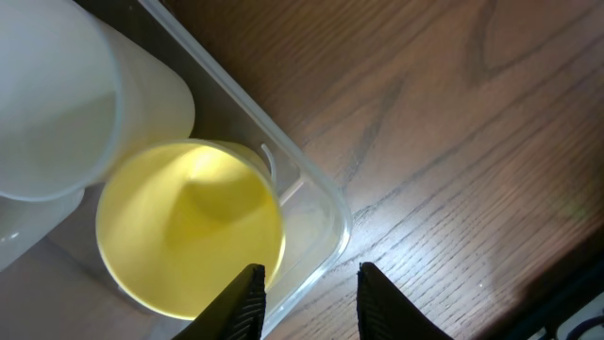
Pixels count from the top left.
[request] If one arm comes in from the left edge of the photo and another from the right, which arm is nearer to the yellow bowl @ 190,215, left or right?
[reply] left
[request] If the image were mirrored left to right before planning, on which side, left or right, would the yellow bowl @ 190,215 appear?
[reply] right
